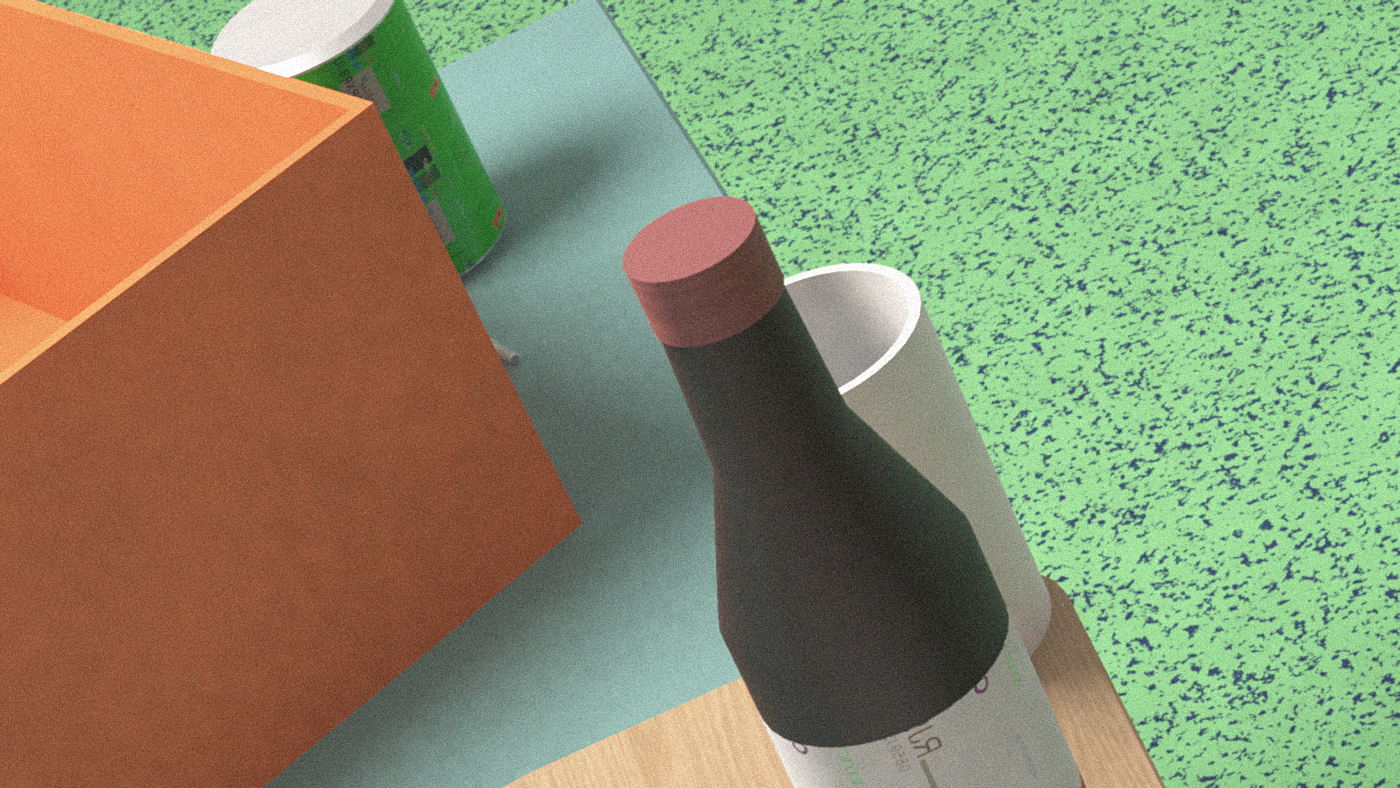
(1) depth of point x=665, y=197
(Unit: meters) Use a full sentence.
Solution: Point x=665, y=197 is at a depth of 1.61 m.
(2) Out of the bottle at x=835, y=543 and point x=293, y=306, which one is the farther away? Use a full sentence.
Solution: Given the bottle at x=835, y=543 and point x=293, y=306, the farther one from the lens is point x=293, y=306.
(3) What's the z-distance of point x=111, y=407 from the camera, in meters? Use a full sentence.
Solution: From the lens, point x=111, y=407 is about 1.33 m away.
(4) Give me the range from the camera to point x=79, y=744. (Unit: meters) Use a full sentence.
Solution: Seen from the camera, point x=79, y=744 lies at a depth of 1.35 m.
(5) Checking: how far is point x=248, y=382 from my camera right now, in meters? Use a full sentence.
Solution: Point x=248, y=382 has a depth from the camera of 1.36 m.
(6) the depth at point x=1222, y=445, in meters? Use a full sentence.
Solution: Point x=1222, y=445 sits 2.46 m from the camera.
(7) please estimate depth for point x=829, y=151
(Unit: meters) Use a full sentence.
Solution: Judging by eye, point x=829, y=151 is 2.90 m from the camera.
